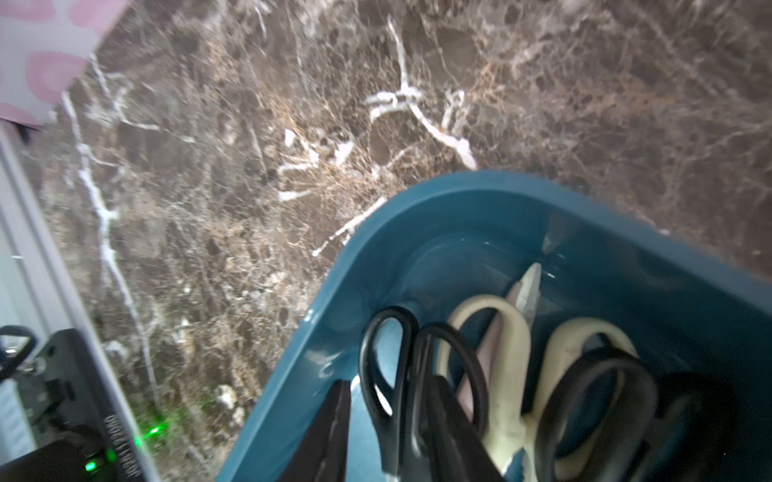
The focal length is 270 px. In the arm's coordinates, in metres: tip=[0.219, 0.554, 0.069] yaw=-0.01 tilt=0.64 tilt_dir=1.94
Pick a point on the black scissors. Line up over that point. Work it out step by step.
Black scissors: at (400, 429)
Going straight down, the gripper lands at: (399, 371)
Error right in the picture ≈ 0.000 m
Error up in the picture ≈ -0.023 m
Picture right, in the arm's axes = (cos(yaw), sin(yaw)) = (cos(-0.01), sin(-0.01)) = (1.000, -0.010)
Picture up, in the arm's axes = (-sin(yaw), cos(yaw)) = (0.010, 1.000)
Move = error right × picture right + error up × picture up = 0.000 × (1.000, -0.010) + (-0.023) × (0.010, 1.000) = (0.000, -0.023) m
New position = tip + move = (0.219, 0.554) + (0.000, -0.023) = (0.219, 0.531) m
Distance to move = √(0.000² + (-0.023)²) = 0.023 m
Lined up before moving (within 0.02 m)? 0.023 ≥ 0.02, so no
